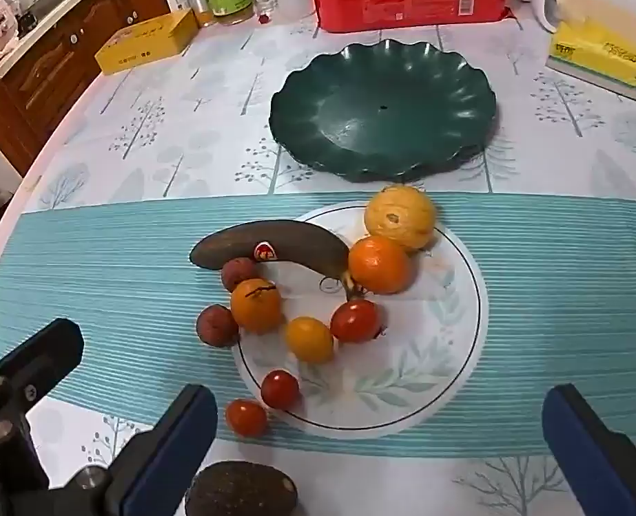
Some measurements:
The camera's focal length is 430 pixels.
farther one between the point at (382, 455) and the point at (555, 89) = the point at (555, 89)
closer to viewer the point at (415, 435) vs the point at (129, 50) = the point at (415, 435)
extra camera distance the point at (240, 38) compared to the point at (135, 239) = 8.3 inches
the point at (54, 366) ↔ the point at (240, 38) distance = 25.4 inches
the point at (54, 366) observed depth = 4.6 inches
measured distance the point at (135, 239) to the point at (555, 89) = 20.1 inches
